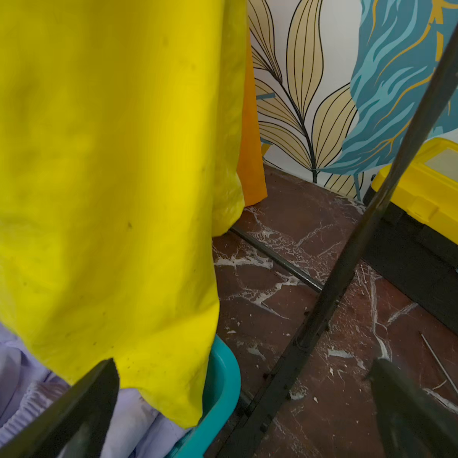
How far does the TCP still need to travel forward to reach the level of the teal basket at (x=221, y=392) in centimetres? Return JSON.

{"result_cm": 6.9}

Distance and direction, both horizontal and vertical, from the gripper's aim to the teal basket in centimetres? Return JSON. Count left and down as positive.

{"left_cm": 1.8, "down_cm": 12.0}

